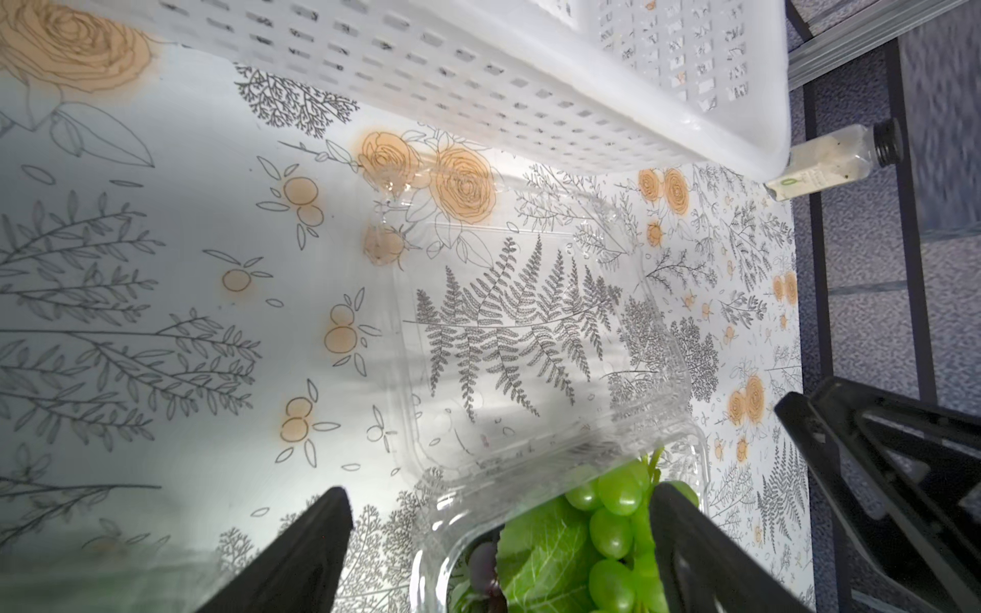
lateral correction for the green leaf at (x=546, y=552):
right
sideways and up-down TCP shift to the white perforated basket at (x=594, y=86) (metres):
0.027 right, 0.095 up
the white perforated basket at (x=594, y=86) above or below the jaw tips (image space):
above
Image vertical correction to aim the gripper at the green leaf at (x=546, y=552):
down
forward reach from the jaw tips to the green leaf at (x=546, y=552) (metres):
0.016
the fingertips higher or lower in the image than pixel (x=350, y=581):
higher
